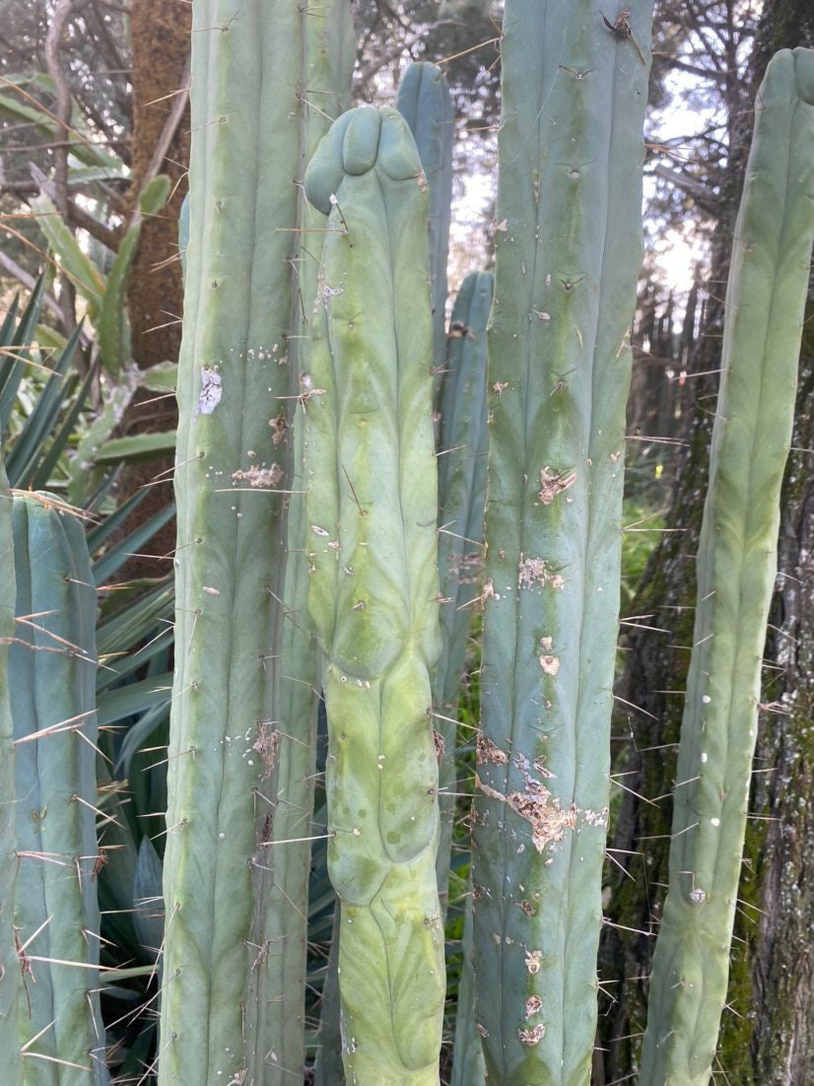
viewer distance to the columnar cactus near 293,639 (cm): 95
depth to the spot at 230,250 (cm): 86
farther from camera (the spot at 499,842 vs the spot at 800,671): spot at 800,671
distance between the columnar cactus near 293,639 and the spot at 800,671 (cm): 47
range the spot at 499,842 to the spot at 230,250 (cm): 42
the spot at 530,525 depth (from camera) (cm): 86
